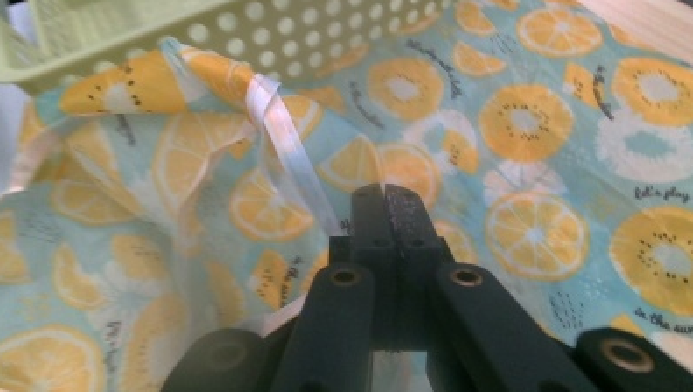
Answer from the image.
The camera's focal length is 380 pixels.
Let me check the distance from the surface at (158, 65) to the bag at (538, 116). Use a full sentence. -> Going straight from the surface at (158, 65) to the bag at (538, 116) covers 7.6 inches.
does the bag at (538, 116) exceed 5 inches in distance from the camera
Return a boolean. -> true
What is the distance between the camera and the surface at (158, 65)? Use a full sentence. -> The depth of the surface at (158, 65) is 5.0 inches.
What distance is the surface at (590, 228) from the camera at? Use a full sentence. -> The distance between the camera and the surface at (590, 228) comes out to 7.5 inches.
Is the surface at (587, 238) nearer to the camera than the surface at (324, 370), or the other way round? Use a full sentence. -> Of the surface at (324, 370) and the surface at (587, 238), the lower depth value goes to the surface at (324, 370).
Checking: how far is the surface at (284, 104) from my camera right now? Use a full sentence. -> The camera is separated from the surface at (284, 104) by 4.1 inches.
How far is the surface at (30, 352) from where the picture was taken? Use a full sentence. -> From the lens, the surface at (30, 352) is about 6.7 inches away.
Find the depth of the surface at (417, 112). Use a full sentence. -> In camera coordinates, the surface at (417, 112) has a depth of 9.1 inches.
